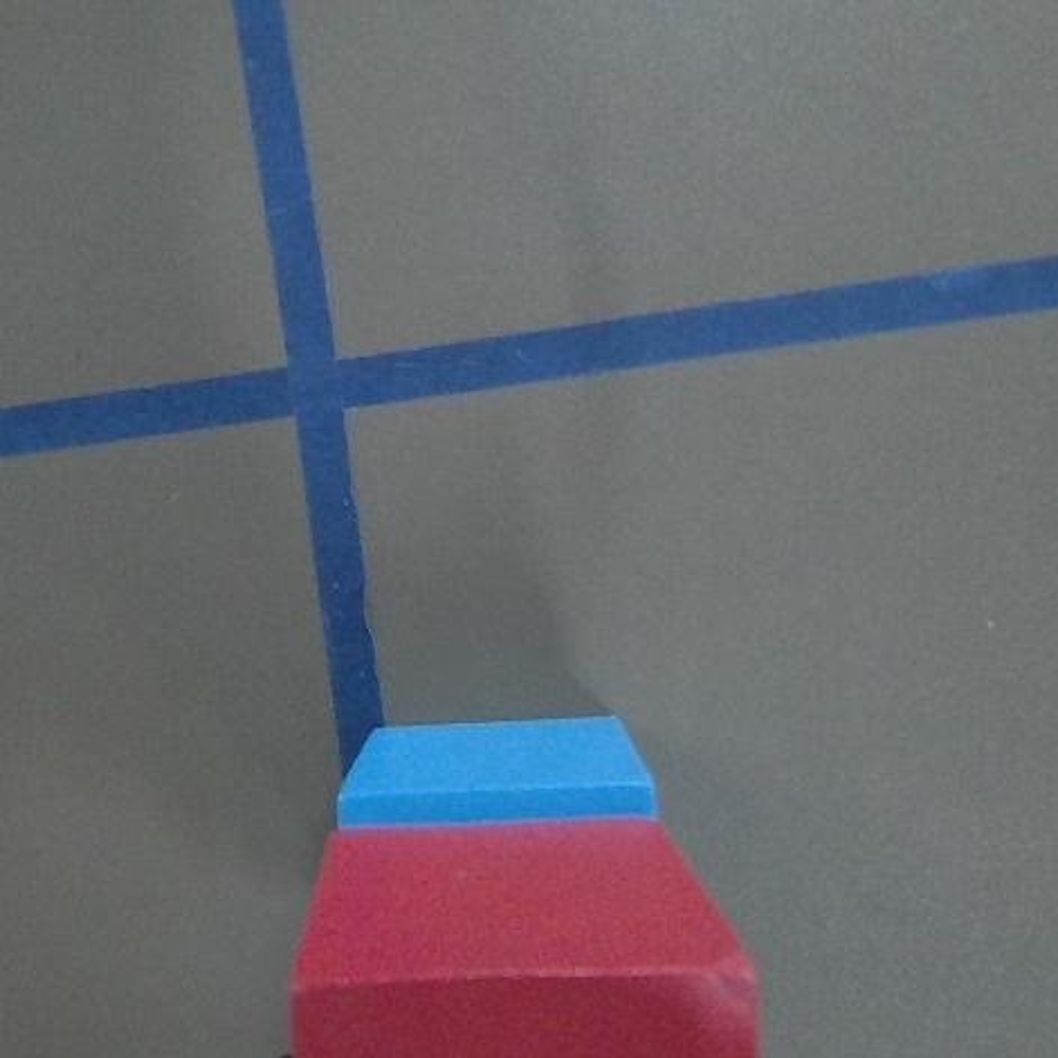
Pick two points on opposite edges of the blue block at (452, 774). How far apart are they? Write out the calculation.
Physical span ≈ 5.0 cm
Opposite edges: (347, 778), (646, 767)
Span in the image = √((646 - 347)² + (778 - 767)²) = 299 px
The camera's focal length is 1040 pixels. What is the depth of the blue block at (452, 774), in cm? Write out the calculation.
Depth = focal length · physical span / span in the image = 1040 · 5.0 / 299 = 17.4 cm
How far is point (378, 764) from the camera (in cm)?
18.4
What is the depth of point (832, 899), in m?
0.21
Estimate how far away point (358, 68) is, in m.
0.21
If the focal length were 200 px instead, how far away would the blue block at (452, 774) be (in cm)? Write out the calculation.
Depth = focal length · physical span / span in the image = 200 · 5.0 / 299 = 3.3 cm
